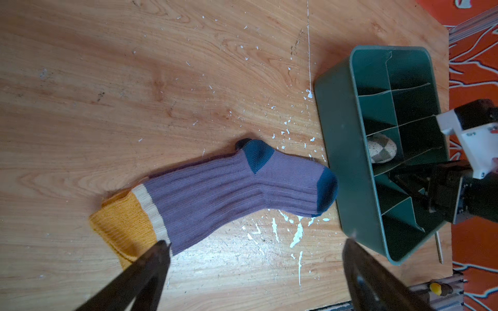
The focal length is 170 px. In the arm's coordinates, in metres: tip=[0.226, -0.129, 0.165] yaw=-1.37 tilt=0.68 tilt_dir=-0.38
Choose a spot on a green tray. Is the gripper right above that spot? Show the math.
Green tray: pixel (347, 166)
Where the gripper would land: (205, 201)
Offset right in the picture ≈ 0.218 m
Offset up in the picture ≈ 0.041 m
Picture right, in the arm's axes = (cos(yaw), sin(yaw)) = (cos(-1.37), sin(-1.37)) = (0.199, -0.980)
Picture up, in the arm's axes = (-sin(yaw), cos(yaw)) = (0.980, 0.199)
Move = offset right × picture right + offset up × picture up = 0.218 × (0.199, -0.980) + 0.041 × (0.980, 0.199) = (0.084, -0.205) m
Goal = tip + move = (0.226, -0.129) + (0.084, -0.205) = (0.310, -0.334) m
Length of the move = √(0.084² + (-0.205)²) = 0.222 m
Lined up (within 0.02 m)? 0.222 ≥ 0.02, so no
